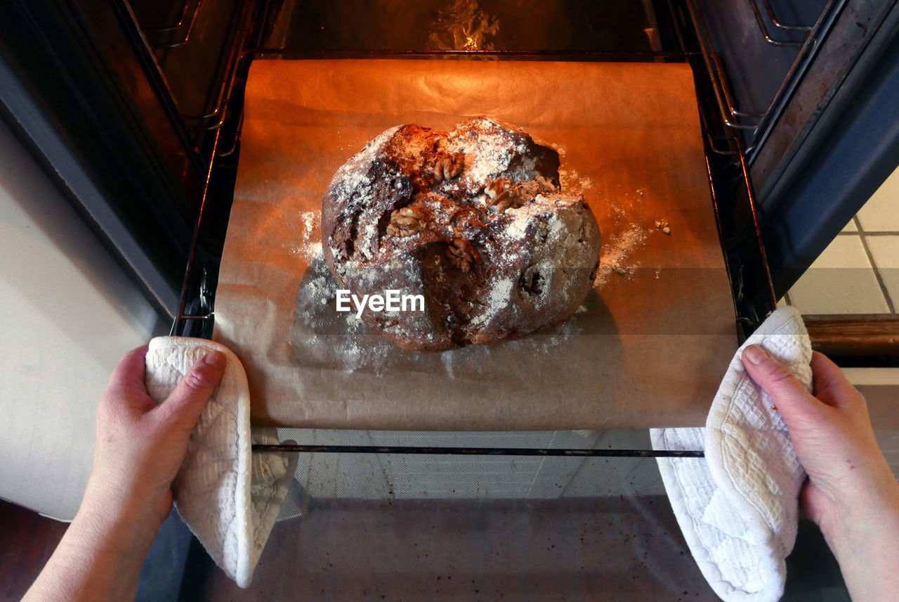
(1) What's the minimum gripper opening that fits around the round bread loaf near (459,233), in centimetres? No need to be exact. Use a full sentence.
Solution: From the image, the width of the round bread loaf near (459,233) is estimated at 19 centimetres.
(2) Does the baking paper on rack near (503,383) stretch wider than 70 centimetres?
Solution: no
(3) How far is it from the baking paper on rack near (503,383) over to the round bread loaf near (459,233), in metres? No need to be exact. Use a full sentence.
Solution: Between the baking paper on rack near (503,383) and the round bread loaf near (459,233), the distance is 0.12 metres.
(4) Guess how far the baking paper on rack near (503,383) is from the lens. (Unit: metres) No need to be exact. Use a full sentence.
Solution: The baking paper on rack near (503,383) has a depth from the camera of 0.45 metres.
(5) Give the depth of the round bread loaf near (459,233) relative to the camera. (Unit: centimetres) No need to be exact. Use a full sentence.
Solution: The round bread loaf near (459,233) has a depth from the camera of 41 centimetres.
